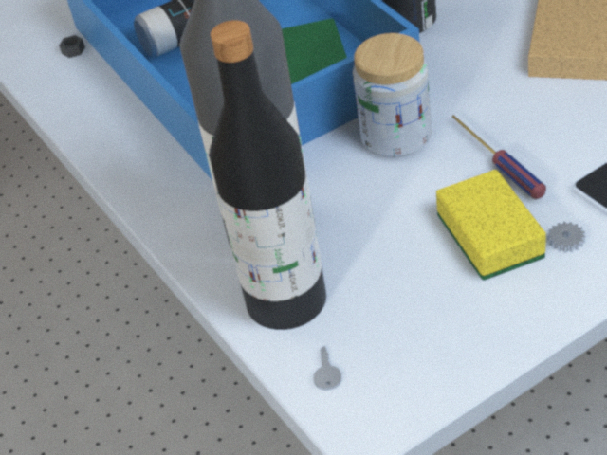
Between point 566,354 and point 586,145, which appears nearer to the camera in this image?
point 566,354

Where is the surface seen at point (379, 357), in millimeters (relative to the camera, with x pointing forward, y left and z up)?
(1023, -67, -114)

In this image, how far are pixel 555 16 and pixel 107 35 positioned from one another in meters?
0.504

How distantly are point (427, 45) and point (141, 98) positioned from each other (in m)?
0.332

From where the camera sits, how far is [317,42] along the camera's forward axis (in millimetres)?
1305

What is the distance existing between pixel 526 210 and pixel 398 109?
17.0 cm

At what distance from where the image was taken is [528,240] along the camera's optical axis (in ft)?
3.463

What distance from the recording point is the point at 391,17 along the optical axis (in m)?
1.261

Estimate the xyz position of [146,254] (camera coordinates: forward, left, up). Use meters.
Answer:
(1.171, 0.157, -0.027)

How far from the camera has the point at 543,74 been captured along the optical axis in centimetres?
126.6

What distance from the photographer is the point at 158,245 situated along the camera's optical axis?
1.161 metres

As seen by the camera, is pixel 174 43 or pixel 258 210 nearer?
pixel 258 210

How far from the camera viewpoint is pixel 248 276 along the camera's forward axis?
1023mm

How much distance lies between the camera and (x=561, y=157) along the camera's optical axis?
3.856 ft

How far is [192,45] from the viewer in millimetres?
971

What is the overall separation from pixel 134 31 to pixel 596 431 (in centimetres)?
87.1

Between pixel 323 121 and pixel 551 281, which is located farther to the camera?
pixel 323 121
